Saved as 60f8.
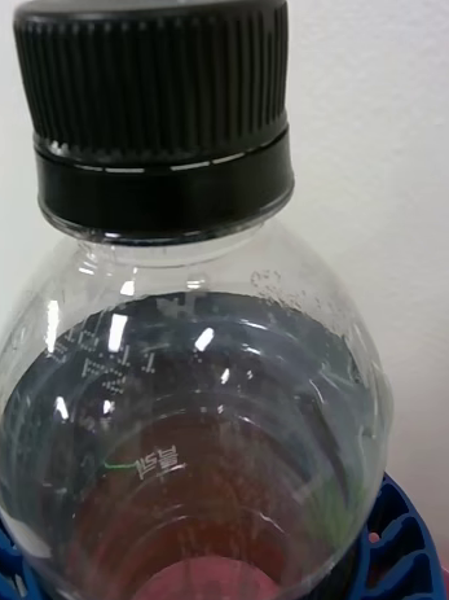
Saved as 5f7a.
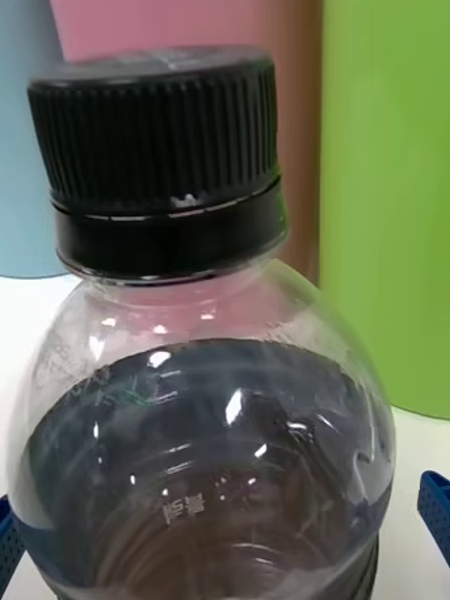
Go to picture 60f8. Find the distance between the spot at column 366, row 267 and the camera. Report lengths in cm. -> 18.4 centimetres or so.
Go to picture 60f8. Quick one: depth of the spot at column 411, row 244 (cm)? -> That's 17.2 centimetres.
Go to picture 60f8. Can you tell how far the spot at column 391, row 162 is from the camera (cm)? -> Somewhere near 16.5 centimetres.
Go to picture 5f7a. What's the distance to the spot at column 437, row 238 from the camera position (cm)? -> Around 21.5 centimetres.
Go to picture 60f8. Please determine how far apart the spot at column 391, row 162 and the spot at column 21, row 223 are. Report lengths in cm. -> Best guess: 19.9 centimetres.
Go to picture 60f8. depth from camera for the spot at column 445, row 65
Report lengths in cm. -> I'd estimate 14.8 centimetres.
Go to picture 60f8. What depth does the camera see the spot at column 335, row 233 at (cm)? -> Maybe 18.6 centimetres.
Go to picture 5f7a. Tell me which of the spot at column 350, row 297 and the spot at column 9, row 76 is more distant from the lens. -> I'd go with the spot at column 9, row 76.
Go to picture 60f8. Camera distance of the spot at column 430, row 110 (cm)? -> Around 15.4 centimetres.
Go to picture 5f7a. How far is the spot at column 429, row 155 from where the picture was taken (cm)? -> The depth is 20.1 centimetres.
